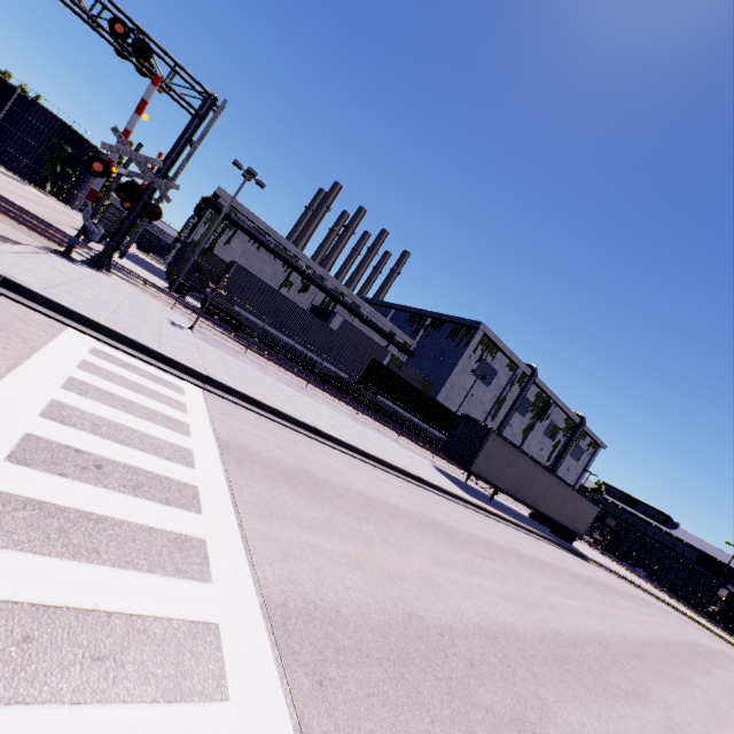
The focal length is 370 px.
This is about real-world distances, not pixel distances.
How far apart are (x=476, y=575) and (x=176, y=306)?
1768 centimetres

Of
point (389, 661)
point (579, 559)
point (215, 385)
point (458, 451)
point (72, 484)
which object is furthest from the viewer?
point (579, 559)

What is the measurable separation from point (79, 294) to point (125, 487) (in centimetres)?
808

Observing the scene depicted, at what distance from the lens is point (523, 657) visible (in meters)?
5.73

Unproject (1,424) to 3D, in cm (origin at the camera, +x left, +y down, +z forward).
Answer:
(366, 58, 368)

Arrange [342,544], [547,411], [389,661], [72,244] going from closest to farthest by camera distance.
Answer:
[389,661]
[342,544]
[72,244]
[547,411]

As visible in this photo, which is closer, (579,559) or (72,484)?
(72,484)

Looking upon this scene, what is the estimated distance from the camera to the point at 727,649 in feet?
87.8

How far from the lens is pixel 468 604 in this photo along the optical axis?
251 inches

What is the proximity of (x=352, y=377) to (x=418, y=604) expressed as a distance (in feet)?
80.0

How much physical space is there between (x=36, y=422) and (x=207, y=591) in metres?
2.72

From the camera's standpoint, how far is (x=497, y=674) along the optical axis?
4801mm

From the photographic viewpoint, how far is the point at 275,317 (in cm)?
2539

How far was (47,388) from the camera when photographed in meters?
4.84

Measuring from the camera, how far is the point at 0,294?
693 centimetres

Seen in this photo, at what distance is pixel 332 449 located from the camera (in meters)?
11.4

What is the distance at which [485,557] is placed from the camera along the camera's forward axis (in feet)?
33.2

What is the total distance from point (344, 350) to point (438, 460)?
1144cm

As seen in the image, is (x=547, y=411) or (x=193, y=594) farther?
(x=547, y=411)

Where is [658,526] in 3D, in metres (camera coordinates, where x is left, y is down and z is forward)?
(-45.81, 25.11, 57.59)

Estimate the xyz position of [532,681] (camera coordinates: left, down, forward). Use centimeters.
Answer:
(-235, 446, 520)

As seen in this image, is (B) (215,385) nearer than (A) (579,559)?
Yes

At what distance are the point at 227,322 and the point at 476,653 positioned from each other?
2295 cm
